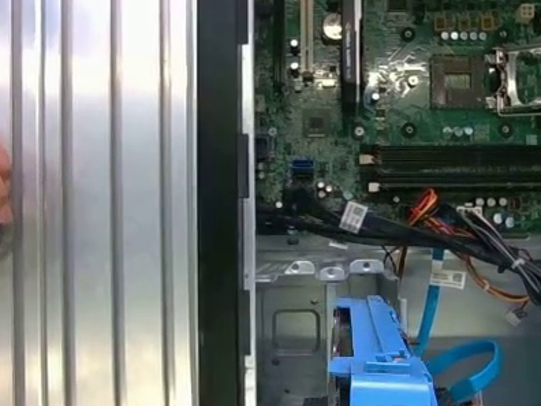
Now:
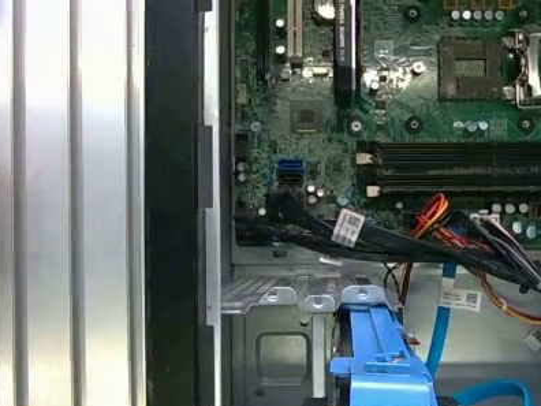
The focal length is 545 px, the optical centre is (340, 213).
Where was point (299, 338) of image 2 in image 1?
[310, 314]
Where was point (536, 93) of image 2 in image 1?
[514, 103]
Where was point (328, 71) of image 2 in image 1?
[335, 84]
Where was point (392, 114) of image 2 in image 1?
[390, 120]
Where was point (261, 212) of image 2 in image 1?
[278, 205]
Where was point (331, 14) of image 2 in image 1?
[338, 35]
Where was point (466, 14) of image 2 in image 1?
[454, 35]
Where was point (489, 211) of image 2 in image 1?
[473, 204]
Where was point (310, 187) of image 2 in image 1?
[320, 184]
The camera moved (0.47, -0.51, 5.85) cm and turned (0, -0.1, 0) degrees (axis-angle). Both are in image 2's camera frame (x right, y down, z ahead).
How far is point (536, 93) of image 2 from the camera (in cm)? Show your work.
Match in image 1: (514, 103)
Lens distortion: small
With the camera's turn undone = (514, 103) rotated by (0, 0.1, 0) degrees = (515, 103)
Shift in x = 515 - 536 = -21 px
Pixels from centre = 515 - 340 = 175 px
Depth = (focal length * move right - pixels from centre * move ahead) / shift = (545 * 0.47 - 175 * 5.85) / (-21) = (256.15 - 1023.75) / (-21) = -767.6 / (-21) = 36.6 cm
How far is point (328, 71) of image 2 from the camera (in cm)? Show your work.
Match in image 1: (335, 84)
Lens distortion: small
With the camera's turn undone = (335, 84) rotated by (0, 0.1, 0) degrees = (336, 84)
Shift in y = 84 - 71 = 13 px
Pixels from centre = 84 - 213 = -129 px
Depth = (focal length * move down - pixels from centre * move ahead) / shift = (545 * (-0.51) - (-129) * 5.85) / 13 = (-277.95 - (-754.65)) / 13 = 476.7 / 13 = 36.7 cm
